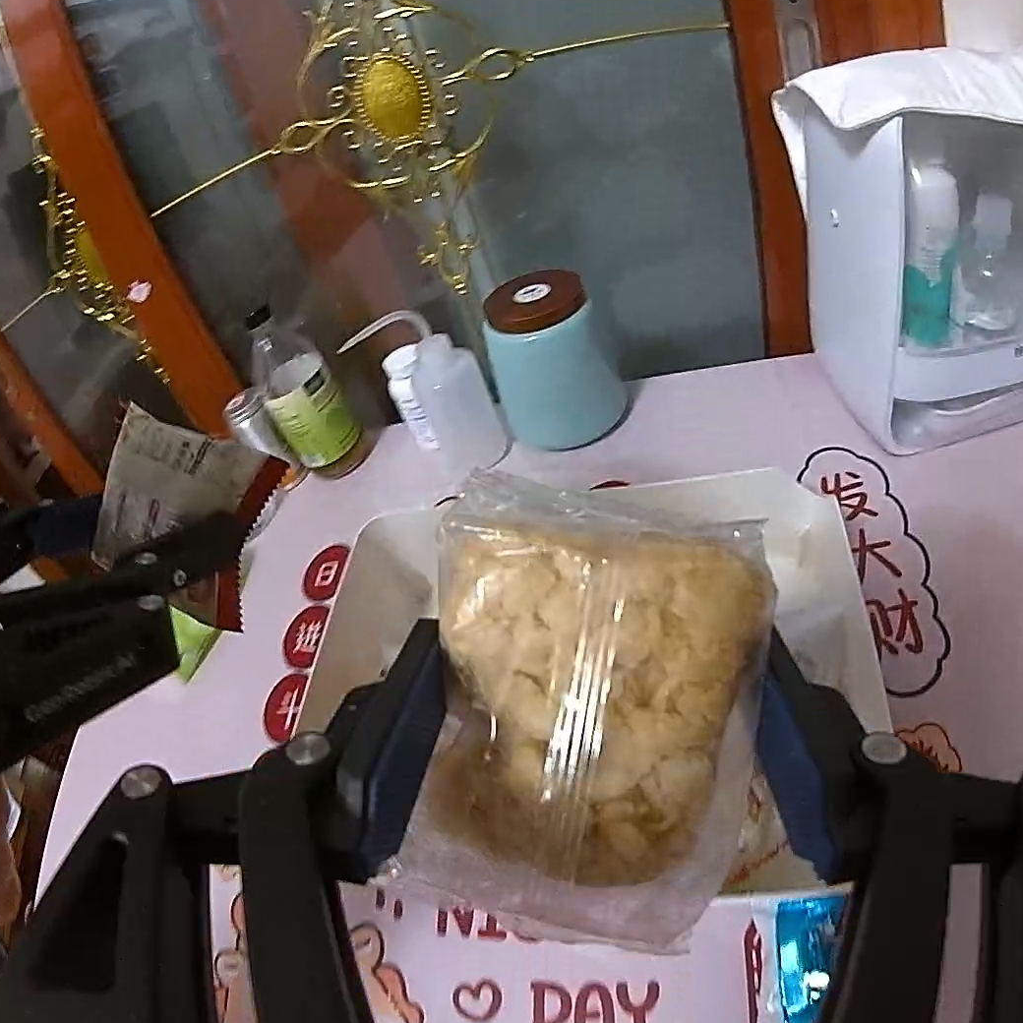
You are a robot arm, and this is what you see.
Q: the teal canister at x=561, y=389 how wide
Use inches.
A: 3.8 in
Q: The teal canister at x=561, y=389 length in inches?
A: 6.3 in
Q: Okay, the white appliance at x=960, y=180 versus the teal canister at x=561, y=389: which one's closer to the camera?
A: The white appliance
